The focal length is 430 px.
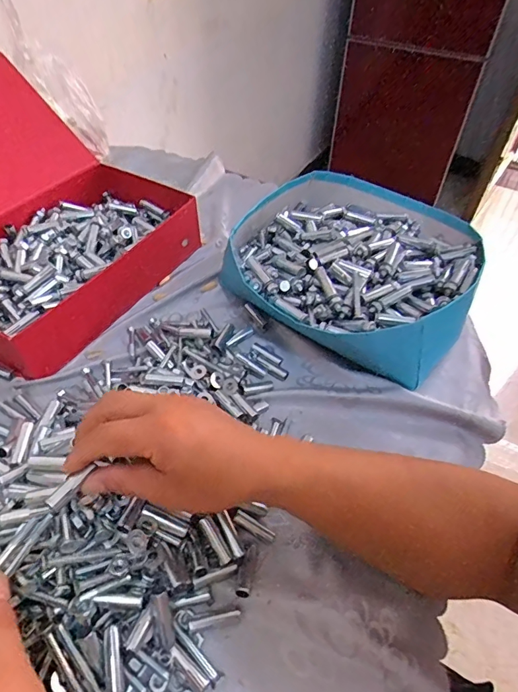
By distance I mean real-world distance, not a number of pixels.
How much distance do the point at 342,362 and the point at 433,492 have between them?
19.1cm

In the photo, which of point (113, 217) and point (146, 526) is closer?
point (146, 526)

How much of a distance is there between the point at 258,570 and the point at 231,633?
4.7 cm

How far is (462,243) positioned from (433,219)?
2.32 inches

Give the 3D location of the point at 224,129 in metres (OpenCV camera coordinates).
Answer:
(-0.121, -0.757, 1.522)

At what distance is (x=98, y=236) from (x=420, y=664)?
1.754 feet

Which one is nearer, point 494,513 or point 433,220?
point 494,513

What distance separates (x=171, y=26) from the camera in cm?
110.6

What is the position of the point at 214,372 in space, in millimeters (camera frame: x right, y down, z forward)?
(-47, 28, 458)

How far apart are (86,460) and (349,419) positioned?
0.265m

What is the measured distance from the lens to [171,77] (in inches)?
44.47

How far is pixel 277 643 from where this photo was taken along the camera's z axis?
1.060ft

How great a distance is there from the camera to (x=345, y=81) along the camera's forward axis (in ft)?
5.807

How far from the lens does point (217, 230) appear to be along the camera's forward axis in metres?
0.661

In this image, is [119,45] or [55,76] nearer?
[55,76]

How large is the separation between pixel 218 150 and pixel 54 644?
1.620m

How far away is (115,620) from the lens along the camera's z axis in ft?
1.025

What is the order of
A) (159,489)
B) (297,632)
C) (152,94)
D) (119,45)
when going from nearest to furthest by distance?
(159,489)
(297,632)
(119,45)
(152,94)

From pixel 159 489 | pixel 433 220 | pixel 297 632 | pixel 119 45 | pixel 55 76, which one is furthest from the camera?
pixel 119 45

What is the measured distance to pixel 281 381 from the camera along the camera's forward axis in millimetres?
477

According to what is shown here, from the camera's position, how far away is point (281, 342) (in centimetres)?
52.3

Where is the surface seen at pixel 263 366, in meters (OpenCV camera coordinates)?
(0.005, 0.023, 0.485)

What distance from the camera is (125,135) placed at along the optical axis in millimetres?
1108
